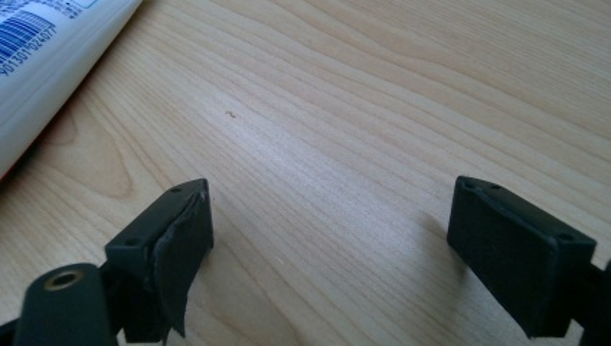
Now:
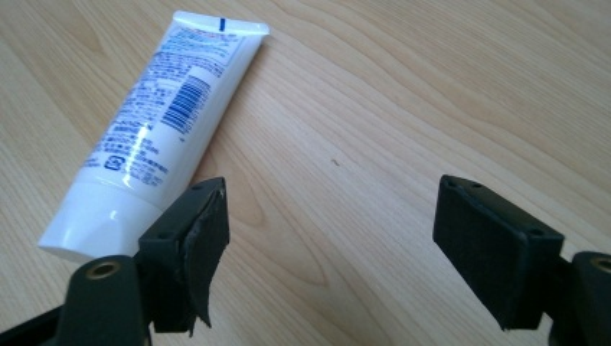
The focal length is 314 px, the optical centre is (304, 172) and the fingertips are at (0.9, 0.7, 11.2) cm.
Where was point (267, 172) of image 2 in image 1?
[142, 132]
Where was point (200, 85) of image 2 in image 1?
[37, 23]
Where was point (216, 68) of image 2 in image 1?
[69, 8]
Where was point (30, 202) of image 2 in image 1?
out of view
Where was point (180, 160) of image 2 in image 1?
out of view
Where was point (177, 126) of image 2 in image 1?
out of view
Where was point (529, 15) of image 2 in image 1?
out of view
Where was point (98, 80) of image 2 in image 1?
out of view
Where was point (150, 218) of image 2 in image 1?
out of view
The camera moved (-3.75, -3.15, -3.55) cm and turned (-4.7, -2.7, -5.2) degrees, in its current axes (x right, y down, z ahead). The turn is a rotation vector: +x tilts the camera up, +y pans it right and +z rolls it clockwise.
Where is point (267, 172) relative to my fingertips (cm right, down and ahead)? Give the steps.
Match in image 1: (142, 132)
Lens distortion: small
Corrected for the turn = (142, 132) rotated by (4.7, 2.7, 5.2) degrees = (163, 93)
Disparity in x = 163 - 267 = -104 px
Pixels from centre = 163 - 304 = -141 px
Depth = (focal length * move right - pixels from centre * move ahead) / disparity = (314 * (-3.75) - (-141) * (-3.55)) / (-104) = (-1177.5 - 500.55) / (-104) = -1678.05 / (-104) = 16.1 cm
Right of the camera = (x - centre x) * depth / focal length = (267 - 304) * 16.1 / 314 = -1.9 cm
Down from the camera = (y - centre y) * depth / focal length = (172 - 172) * 16.1 / 314 = 0.0 cm
From the fingertips = (right, down, depth) - fingertips = (-1.9, 0.0, 16.1) - (0.9, 0.7, 11.2) = (-2.8, -0.7, 4.9) cm
Between the fingers? no
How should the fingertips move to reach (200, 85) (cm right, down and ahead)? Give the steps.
Match in image 1: (37, 23)
Lens distortion: small
Corrected for the turn = (37, 23) rotated by (4.7, 2.7, 5.2) degrees = (66, -27)
Disparity in x = 66 - 200 = -134 px
Pixels from centre = 66 - 304 = -238 px
Depth = (focal length * move right - pixels from centre * move ahead) / disparity = (314 * (-3.75) - (-238) * (-3.55)) / (-134) = (-1177.5 - 844.9) / (-134) = -2022.4 / (-134) = 15.1 cm
Right of the camera = (x - centre x) * depth / focal length = (200 - 304) * 15.1 / 314 = -5.0 cm
Down from the camera = (y - centre y) * depth / focal length = (85 - 172) * 15.1 / 314 = -4.2 cm
From the fingertips = (right, down, depth) - fingertips = (-5.0, -4.2, 15.1) - (0.9, 0.7, 11.2) = (-5.9, -4.9, 3.9) cm
Between the fingers? no
